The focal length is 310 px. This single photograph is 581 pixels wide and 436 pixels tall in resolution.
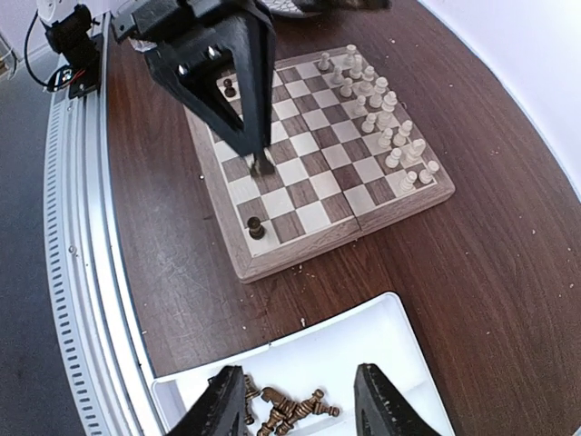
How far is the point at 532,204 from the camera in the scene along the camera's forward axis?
1.240 feet

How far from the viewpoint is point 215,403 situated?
0.223 ft

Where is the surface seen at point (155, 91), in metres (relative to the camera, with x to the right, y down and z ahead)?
(-0.229, -0.204, 0.442)

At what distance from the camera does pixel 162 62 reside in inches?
5.96

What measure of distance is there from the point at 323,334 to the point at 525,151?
44.3 centimetres

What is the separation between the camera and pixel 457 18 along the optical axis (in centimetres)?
52.4

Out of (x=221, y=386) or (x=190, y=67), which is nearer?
(x=221, y=386)

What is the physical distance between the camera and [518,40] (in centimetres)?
40.9

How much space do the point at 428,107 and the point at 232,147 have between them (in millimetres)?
378

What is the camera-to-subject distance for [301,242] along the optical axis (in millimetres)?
328

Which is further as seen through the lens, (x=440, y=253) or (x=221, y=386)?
(x=440, y=253)

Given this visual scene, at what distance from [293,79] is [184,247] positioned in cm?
27.4

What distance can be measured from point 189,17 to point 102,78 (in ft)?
1.538

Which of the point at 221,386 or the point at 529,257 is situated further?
the point at 529,257

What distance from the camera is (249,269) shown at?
1.039ft

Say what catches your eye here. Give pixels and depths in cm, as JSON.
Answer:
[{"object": "white tray", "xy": [363, 341], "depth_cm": 31.0}]

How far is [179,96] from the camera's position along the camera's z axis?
16.3 cm

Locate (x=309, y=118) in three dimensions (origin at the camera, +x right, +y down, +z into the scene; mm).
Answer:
(18, -126, 388)
